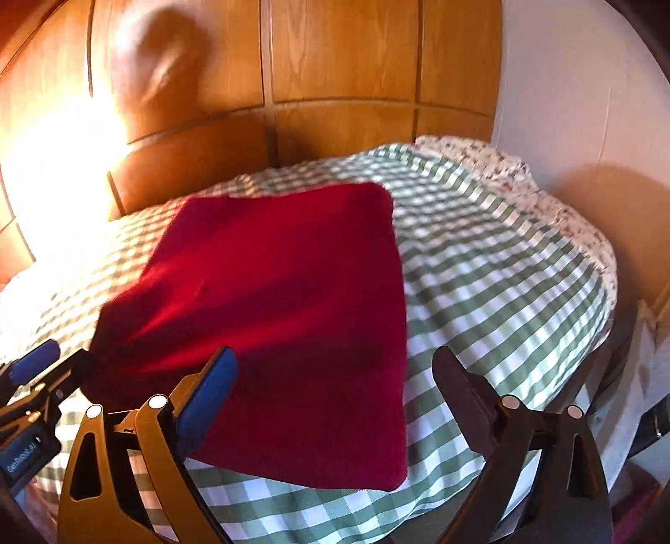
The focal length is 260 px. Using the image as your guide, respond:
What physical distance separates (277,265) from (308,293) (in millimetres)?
33

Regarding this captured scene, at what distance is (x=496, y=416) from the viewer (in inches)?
2.41

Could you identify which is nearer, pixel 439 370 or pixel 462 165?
pixel 439 370

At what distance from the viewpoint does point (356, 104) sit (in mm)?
514

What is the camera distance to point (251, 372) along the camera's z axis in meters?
0.12

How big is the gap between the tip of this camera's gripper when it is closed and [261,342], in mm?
40

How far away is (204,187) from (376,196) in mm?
444

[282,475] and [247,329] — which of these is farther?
[247,329]

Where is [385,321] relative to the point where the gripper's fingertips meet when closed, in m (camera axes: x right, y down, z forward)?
(0.029, -0.012, 0.021)

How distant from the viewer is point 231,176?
520 millimetres

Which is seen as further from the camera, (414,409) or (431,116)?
(431,116)

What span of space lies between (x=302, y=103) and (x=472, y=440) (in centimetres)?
61.4

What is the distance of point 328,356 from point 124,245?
37.9 centimetres

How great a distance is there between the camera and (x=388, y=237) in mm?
203

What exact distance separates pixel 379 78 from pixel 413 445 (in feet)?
2.27

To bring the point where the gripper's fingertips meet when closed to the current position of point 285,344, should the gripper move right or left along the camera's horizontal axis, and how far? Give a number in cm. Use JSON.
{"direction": "left", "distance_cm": 2.7}

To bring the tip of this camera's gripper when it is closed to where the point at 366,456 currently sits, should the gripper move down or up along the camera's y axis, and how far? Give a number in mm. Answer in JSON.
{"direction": "down", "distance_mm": 45}

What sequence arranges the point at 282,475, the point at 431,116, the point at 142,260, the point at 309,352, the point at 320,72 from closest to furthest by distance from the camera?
the point at 282,475 → the point at 309,352 → the point at 142,260 → the point at 320,72 → the point at 431,116

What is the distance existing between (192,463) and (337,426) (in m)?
0.11

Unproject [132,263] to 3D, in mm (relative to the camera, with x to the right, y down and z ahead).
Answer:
(-276, -23, 274)

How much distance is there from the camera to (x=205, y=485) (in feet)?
0.37

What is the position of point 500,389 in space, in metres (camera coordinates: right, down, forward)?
(0.136, 0.089, 0.166)

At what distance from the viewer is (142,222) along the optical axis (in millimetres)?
348

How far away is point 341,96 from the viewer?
488 millimetres

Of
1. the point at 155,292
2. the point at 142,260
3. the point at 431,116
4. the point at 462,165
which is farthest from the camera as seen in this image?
the point at 431,116

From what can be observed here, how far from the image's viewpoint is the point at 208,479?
0.378 feet

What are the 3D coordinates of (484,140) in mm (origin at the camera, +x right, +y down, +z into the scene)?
(540, -505, 716)
